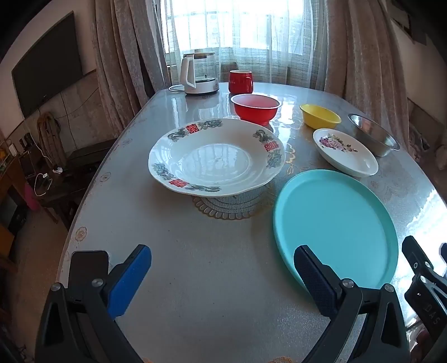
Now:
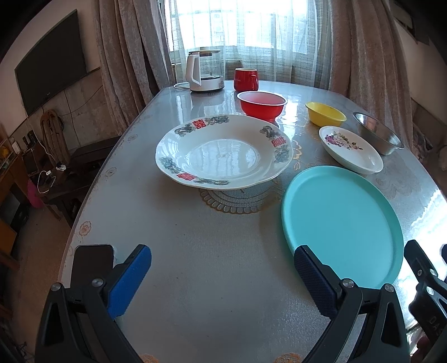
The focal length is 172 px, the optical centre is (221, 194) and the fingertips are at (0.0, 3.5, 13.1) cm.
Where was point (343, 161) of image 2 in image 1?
[337, 164]
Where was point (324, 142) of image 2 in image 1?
[318, 145]
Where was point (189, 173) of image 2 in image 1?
[182, 179]
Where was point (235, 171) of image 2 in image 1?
[227, 176]
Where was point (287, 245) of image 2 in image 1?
[278, 251]
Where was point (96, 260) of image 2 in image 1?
[92, 265]
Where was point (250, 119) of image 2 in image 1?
[243, 122]
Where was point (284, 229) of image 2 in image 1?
[276, 234]
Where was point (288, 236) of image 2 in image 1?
[279, 241]
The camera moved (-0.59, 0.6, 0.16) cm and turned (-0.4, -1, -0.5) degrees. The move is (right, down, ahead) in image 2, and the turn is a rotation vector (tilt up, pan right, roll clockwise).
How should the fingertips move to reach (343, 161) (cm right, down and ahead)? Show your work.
In image 1: (337, 164)
Lens distortion: too large to triangulate
Depth: about 23.0 cm
Right of the camera: about 20.2 cm
Down from the camera: about -5.6 cm
Offset = (right, down, depth) - fingertips = (20.2, -5.6, 23.0) - (0.0, 3.5, 13.1) = (20.2, -9.1, 9.9) cm
Between the fingers? no
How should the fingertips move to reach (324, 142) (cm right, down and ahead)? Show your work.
In image 1: (318, 145)
Lens distortion: too large to triangulate
Depth: about 25.4 cm
Right of the camera: about 18.1 cm
Down from the camera: about -9.2 cm
Offset = (right, down, depth) - fingertips = (18.1, -9.2, 25.4) - (0.0, 3.5, 13.1) = (18.1, -12.7, 12.3) cm
Between the fingers? no
